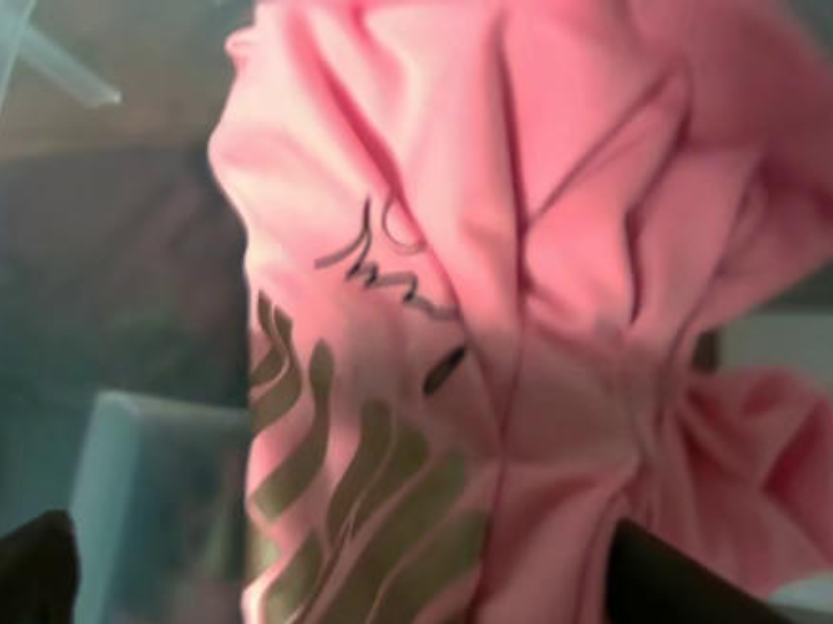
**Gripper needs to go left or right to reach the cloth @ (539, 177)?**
Right for the cloth @ (539, 177).

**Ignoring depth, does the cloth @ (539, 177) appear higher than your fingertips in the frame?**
Yes.

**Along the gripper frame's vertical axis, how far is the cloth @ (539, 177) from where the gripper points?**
Move 2.1 inches up.

